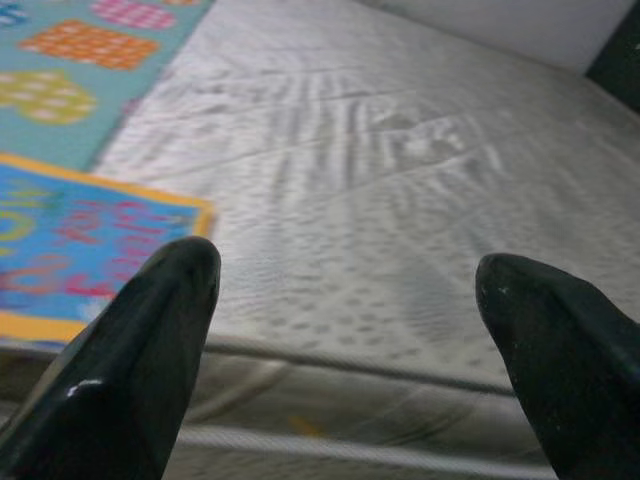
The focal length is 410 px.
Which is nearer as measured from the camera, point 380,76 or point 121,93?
point 121,93

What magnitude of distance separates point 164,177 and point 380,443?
11.79 inches

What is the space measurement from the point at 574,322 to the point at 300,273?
0.922 feet

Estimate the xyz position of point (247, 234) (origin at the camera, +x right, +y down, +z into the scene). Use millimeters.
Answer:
(-68, -7, 358)

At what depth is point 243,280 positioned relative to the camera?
0.32 m

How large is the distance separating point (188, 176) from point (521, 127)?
2.352ft

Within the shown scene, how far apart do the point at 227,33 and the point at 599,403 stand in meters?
0.81

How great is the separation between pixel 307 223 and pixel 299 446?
0.19 m

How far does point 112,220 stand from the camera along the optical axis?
0.31m

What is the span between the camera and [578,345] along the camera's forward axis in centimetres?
6.5

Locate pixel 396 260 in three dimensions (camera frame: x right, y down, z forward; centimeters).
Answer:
(6.9, 1.8, 38.9)

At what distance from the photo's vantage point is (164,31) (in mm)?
651

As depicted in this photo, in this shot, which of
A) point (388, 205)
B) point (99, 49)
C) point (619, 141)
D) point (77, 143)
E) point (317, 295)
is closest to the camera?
point (317, 295)

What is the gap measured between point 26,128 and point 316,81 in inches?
17.15

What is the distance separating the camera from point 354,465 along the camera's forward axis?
0.33 meters

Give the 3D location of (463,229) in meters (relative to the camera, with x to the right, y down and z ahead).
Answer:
(0.160, -0.015, 0.465)

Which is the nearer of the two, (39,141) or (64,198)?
(64,198)

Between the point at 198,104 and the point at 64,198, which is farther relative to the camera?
the point at 198,104

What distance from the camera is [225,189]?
39.6 cm

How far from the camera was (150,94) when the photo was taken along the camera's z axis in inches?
19.33

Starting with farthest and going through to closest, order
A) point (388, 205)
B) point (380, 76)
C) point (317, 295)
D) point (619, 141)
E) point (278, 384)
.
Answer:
point (619, 141), point (380, 76), point (388, 205), point (317, 295), point (278, 384)

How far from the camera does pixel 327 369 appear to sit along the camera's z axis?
0.943 feet

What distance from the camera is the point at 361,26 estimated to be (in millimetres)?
1065
